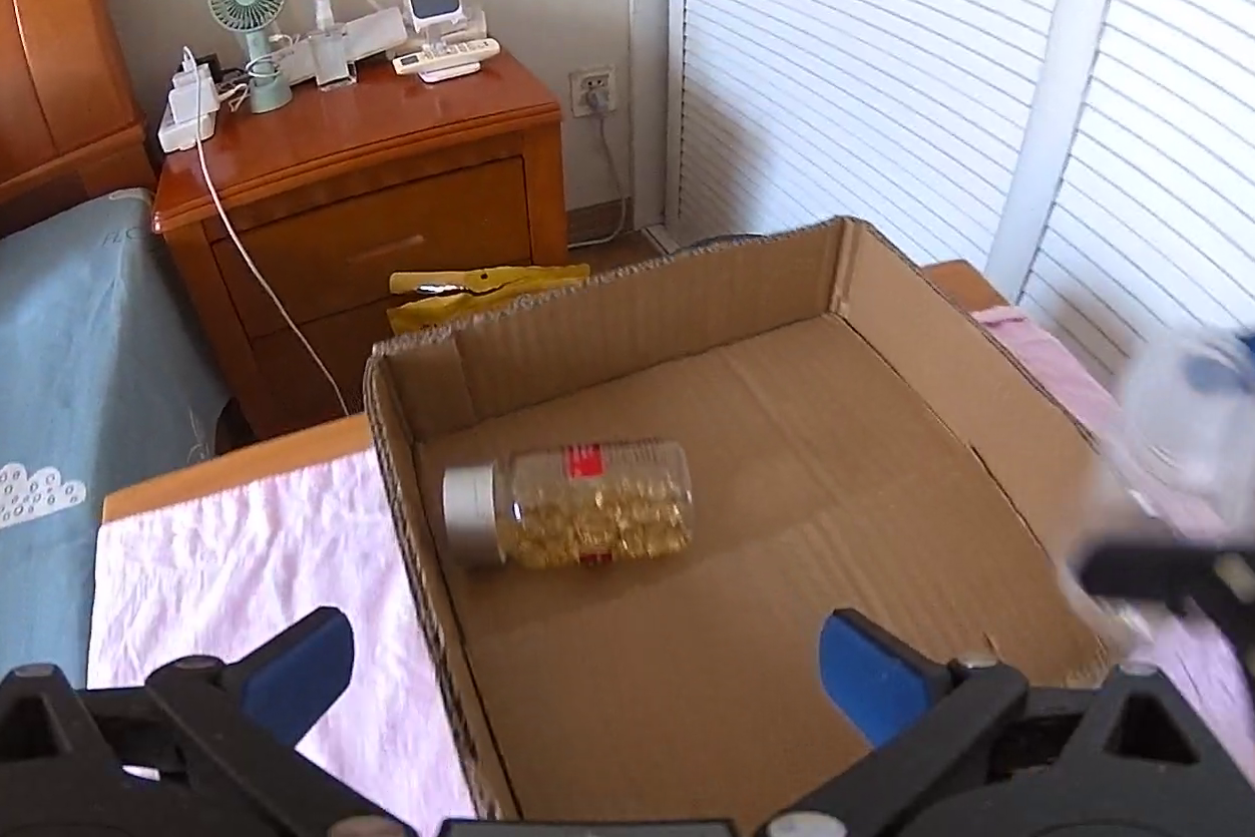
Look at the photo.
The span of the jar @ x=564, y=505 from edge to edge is 4 cm.
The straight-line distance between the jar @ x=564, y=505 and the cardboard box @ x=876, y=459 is 15 cm.
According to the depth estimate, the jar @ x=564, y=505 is 27 cm from the camera.
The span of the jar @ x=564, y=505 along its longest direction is 9 cm.
